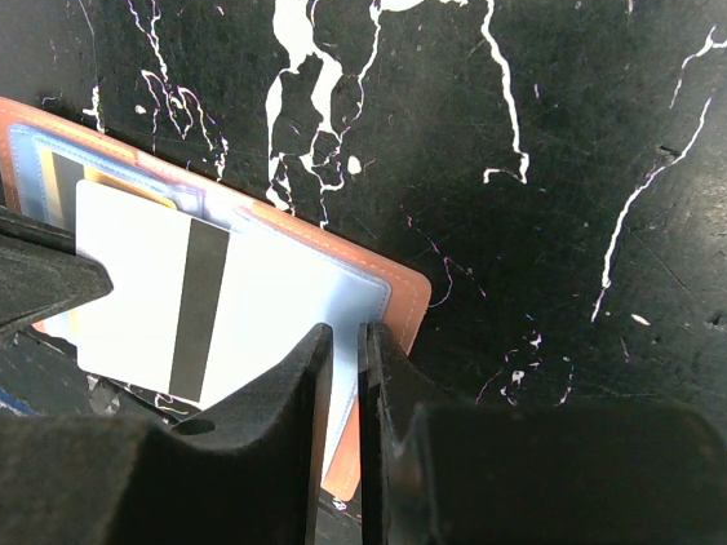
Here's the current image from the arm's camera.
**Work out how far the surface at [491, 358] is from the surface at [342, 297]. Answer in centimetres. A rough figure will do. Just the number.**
5

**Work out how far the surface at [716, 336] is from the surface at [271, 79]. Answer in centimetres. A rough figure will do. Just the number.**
12

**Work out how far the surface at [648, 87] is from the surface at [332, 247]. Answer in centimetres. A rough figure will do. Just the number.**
9

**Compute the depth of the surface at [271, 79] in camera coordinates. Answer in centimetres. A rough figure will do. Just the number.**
13

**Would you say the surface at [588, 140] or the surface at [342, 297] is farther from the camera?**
surface at [342, 297]

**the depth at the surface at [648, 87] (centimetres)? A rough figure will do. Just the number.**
10

